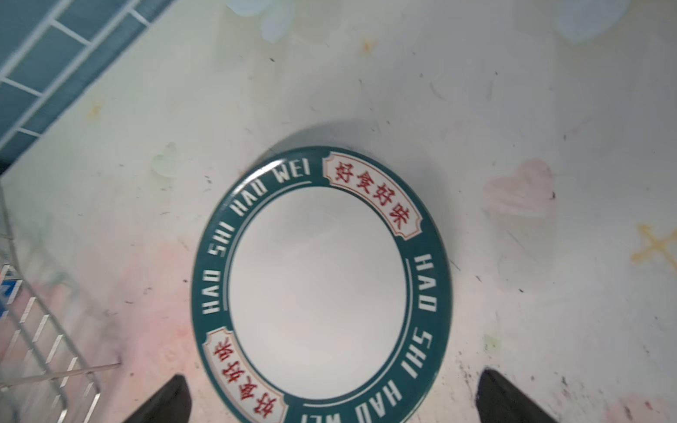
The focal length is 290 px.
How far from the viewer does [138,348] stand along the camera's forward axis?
254 mm

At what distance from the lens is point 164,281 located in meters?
0.257

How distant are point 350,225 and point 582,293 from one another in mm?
136

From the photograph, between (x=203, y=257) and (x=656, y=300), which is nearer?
(x=656, y=300)

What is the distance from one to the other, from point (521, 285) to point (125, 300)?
32.4 cm

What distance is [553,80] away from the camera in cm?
18.5

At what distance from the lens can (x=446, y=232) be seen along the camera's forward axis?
0.622 feet

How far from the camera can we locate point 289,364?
0.202 meters

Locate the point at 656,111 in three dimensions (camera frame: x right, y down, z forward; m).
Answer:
(0.173, -0.051, 0.167)

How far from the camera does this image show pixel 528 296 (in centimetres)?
17.0

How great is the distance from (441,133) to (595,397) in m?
0.161

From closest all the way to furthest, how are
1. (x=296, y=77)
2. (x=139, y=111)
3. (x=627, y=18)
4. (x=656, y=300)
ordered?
(x=656, y=300)
(x=627, y=18)
(x=296, y=77)
(x=139, y=111)

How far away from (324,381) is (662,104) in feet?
0.806

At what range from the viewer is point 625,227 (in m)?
0.162

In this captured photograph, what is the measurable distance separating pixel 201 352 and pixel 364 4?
0.277 metres

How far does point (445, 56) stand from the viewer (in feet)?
0.686

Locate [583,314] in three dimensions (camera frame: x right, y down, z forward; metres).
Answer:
(0.132, 0.052, 0.161)

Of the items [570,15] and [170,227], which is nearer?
[570,15]

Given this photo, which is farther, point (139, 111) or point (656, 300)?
point (139, 111)

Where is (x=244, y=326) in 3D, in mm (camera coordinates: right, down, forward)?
(-70, 81, 214)

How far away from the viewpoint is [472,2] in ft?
0.688

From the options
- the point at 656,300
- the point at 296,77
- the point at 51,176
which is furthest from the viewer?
the point at 51,176

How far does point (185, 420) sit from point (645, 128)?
253mm
